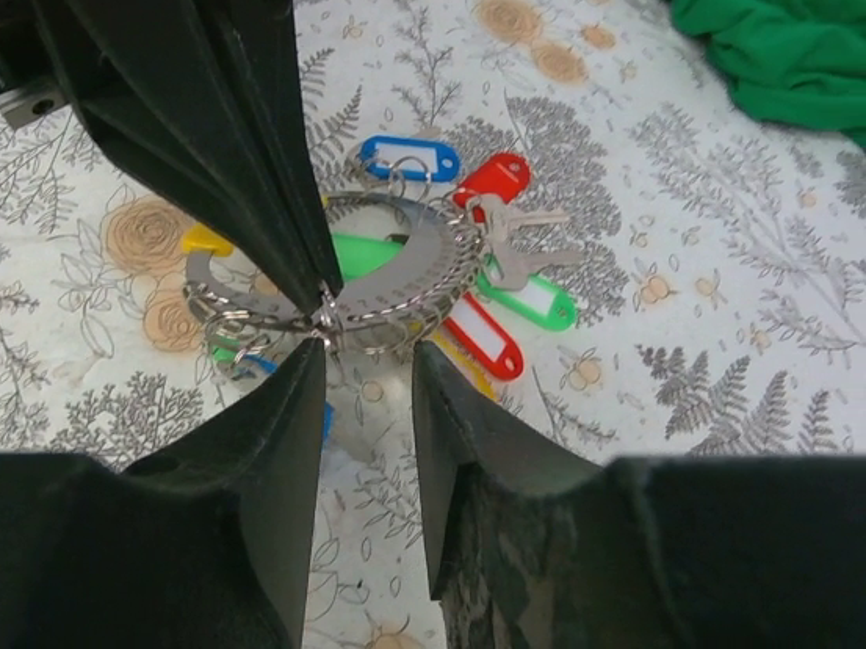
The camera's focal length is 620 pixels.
How far does the hand need to go straight ahead to be even with the blue tag @ x=411, y=155 in inches?
5.4 inches.
Give me the fingertip distance to the keys @ x=511, y=268. [inches]
5.6 inches.
What left-right shift would put the TCP in line with the blue tag @ x=411, y=155 in inches?
Right by 0.7 inches.
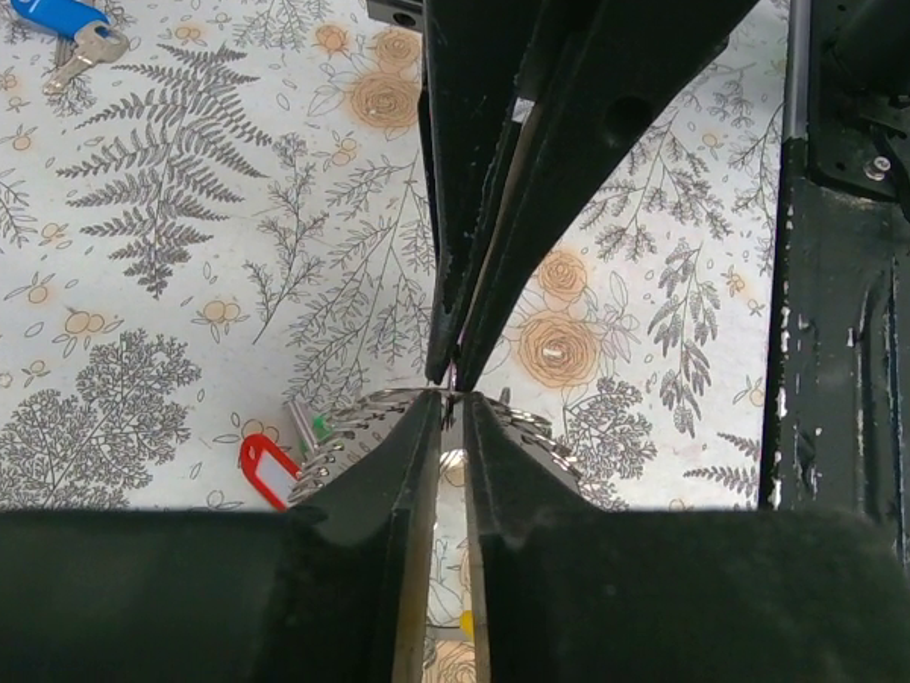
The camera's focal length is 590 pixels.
How far does the hand need to go straight ahead to be even with the red tag @ x=263, y=465 in inches?
1.4 inches.
Give me the fingertip distance to the blue key @ x=53, y=12. [inches]
13.1 inches.
What left-right shift would put the TCP in line with the red tag @ x=263, y=465 in inches?
Left by 3.2 inches.
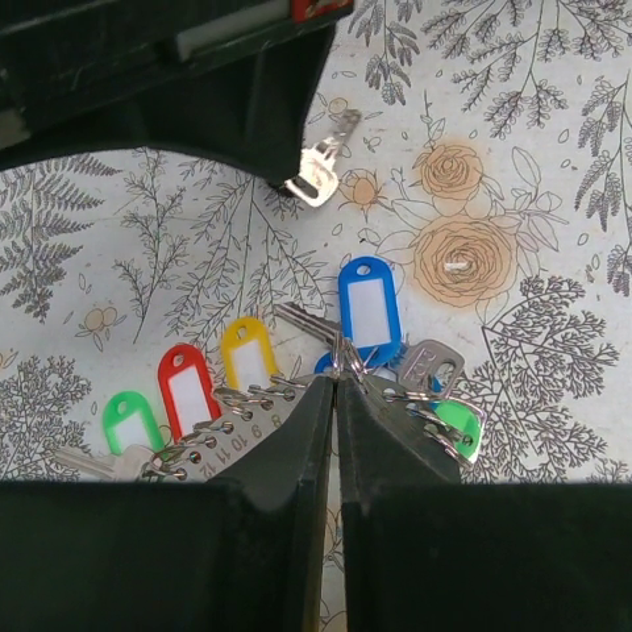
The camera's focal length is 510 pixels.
How far does the hand need to go straight ahead to be even with the loose key @ x=316, y=175 in inches?
4.5 inches.
What left-right shift would put the TCP in line with the loose key @ x=316, y=175 in inches?
Left by 0.3 inches.
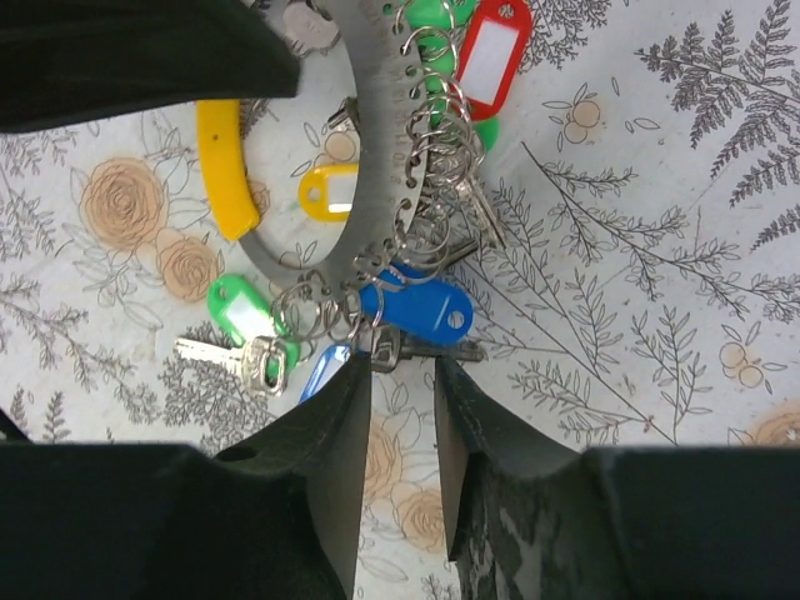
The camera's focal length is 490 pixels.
How far does the hand need to go straight ahead to be even with the green tag @ x=240, y=313 in inches?
1.8 inches.
What left-right shift would put the TCP in line with the green tag @ x=240, y=313 in inches?
Left by 2.7 inches.
